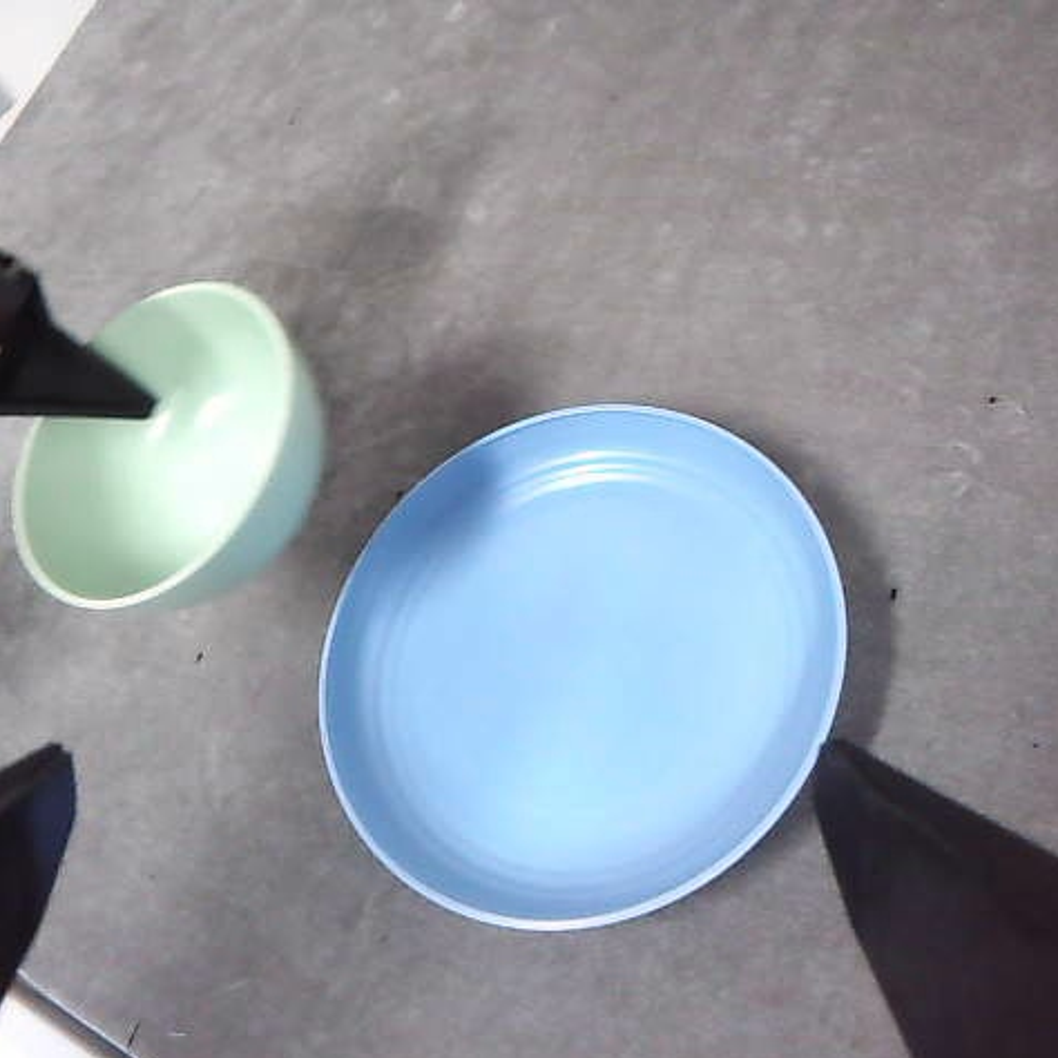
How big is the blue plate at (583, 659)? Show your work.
Physical span ≈ 19.3 cm
Edge pixels: (386, 864), (779, 471)
Span in pixels = √((779 - 386)² + (864 - 471)²) = 556 px
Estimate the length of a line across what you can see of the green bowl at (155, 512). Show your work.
Physical span ≈ 12.8 cm
Edge pixels: (76, 603), (276, 321)
Span in pixels = √((276 - 76)² + (603 - 321)²) = 346 px
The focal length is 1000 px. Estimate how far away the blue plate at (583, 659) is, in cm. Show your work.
Distance from the camera = focal length × physical span / span in pixels = 1000 × 19.3 / 556 = 34.7 cm
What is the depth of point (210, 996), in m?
0.386
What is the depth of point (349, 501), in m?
0.471
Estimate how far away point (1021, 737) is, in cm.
30.4
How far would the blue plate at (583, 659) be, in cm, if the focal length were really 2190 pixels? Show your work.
Distance from the camera = focal length × physical span / span in pixels = 2190 × 19.3 / 556 = 76.0 cm
